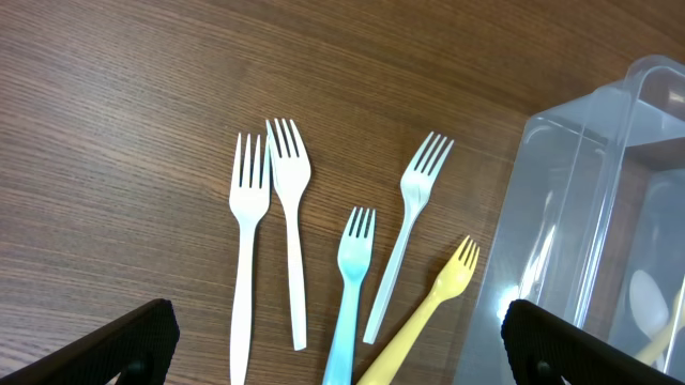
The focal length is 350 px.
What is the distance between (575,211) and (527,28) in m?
0.166

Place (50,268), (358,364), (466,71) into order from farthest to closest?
1. (466,71)
2. (358,364)
3. (50,268)

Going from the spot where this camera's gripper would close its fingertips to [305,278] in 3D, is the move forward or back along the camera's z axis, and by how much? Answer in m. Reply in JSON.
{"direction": "forward", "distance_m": 0.158}

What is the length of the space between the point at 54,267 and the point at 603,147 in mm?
353

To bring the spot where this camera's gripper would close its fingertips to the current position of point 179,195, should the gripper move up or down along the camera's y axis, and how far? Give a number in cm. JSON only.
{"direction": "up", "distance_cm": 3.3}

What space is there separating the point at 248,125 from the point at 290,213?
6.9 cm

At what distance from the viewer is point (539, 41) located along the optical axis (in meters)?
0.308

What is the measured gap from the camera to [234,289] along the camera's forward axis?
0.794 ft

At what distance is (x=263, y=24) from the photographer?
25.0 centimetres

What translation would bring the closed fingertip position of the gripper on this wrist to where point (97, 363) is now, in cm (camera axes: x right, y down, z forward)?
(-4.6, -0.1, -2.9)

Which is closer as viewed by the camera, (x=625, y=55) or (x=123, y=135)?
(x=123, y=135)

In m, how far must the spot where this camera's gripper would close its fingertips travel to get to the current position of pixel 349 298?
0.167

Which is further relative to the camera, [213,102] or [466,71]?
[466,71]

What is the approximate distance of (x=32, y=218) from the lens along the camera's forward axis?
214mm

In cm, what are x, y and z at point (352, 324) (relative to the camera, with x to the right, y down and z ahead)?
(0.7, 9.7, 25.6)

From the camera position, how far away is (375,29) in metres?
0.271

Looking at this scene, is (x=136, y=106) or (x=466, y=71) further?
(x=466, y=71)

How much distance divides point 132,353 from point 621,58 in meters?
0.436

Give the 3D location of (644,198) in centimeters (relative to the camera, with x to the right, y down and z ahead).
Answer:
(29.1, 0.5, 33.1)

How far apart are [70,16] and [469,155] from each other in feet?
0.984

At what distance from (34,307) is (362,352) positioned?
0.218 meters

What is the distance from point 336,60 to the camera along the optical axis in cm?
26.2

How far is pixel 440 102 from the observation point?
282 mm

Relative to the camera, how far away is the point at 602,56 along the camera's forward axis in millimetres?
324

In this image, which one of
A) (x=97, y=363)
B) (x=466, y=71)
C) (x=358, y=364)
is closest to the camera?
(x=97, y=363)

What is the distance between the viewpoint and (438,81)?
11.13 inches

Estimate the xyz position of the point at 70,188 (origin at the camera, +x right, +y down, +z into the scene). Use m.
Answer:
(-0.174, -0.003, 0.219)
